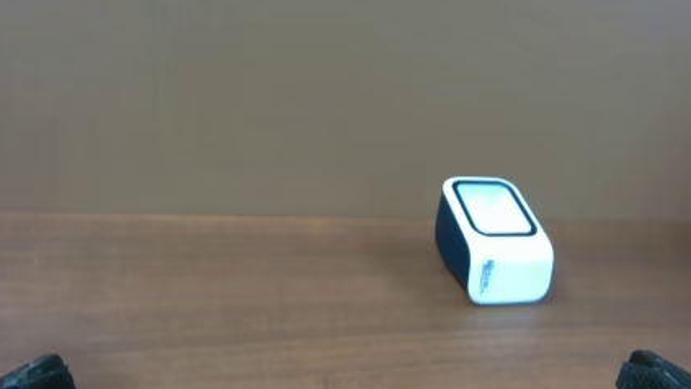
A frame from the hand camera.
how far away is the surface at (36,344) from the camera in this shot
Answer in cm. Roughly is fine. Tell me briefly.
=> I'd estimate 39 cm.
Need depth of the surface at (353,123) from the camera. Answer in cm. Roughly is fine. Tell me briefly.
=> It's roughly 62 cm from the lens.
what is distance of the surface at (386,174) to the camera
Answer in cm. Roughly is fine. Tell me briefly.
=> 66 cm or so.
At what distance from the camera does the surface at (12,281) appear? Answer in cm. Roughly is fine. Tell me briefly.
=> Its depth is about 46 cm.
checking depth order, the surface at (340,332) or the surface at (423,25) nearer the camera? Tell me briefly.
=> The surface at (340,332) sits closer.
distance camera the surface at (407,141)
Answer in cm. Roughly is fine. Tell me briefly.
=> I'd say 64 cm.
